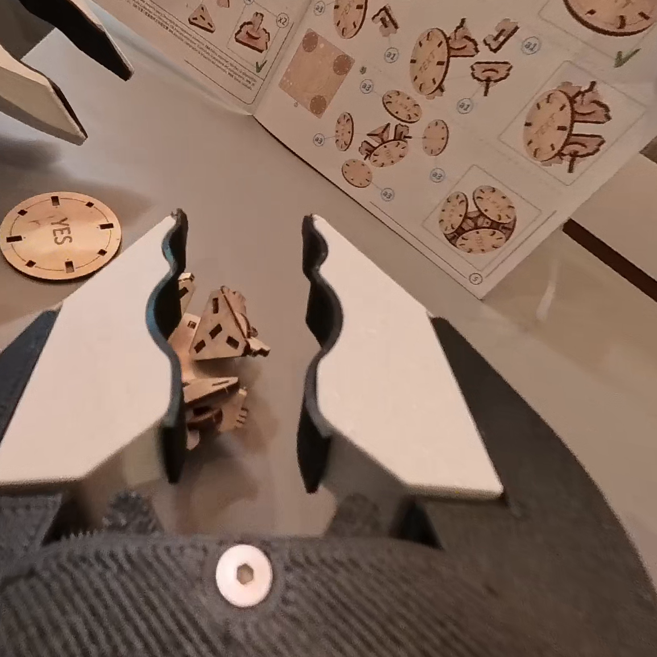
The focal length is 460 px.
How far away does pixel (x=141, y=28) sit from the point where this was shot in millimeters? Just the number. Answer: 270
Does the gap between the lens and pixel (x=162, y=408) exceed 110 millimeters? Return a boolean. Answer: False
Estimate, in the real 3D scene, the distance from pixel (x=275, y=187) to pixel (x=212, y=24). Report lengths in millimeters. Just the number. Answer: 118
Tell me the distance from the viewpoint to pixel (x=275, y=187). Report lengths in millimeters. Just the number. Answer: 258
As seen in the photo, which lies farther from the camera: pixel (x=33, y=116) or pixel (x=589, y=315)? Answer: pixel (x=589, y=315)
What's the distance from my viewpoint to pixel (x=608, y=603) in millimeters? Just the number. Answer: 63
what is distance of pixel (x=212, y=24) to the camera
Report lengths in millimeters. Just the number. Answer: 258
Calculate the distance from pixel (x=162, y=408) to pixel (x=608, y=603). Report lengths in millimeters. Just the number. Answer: 60
